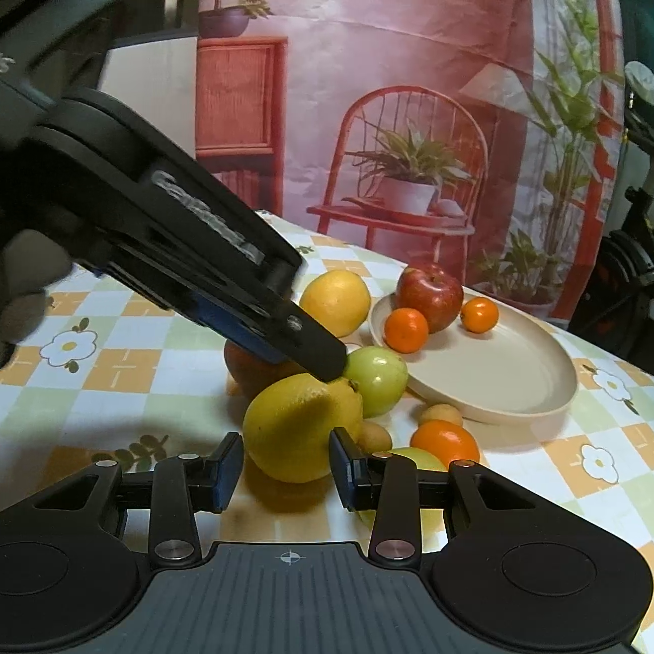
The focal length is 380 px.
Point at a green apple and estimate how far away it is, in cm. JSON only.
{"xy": [377, 371], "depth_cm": 22.3}
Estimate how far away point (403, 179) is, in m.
0.833
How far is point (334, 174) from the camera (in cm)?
83.2
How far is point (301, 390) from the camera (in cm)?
17.3
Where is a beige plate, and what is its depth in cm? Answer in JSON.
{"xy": [505, 376], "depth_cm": 28.2}
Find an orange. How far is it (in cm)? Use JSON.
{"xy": [404, 328], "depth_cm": 28.9}
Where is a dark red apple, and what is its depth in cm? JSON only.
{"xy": [427, 289], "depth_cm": 29.9}
